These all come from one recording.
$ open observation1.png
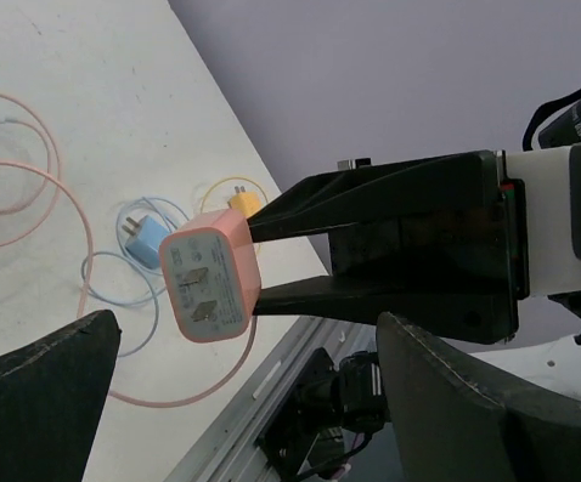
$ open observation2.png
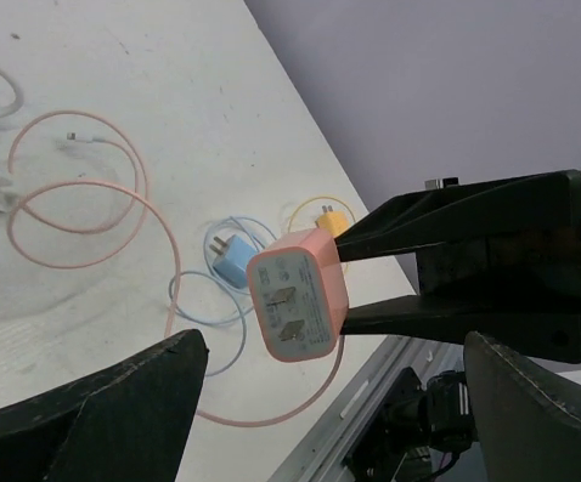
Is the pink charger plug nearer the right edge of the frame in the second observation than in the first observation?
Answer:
Yes.
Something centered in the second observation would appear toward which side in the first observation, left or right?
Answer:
Left.
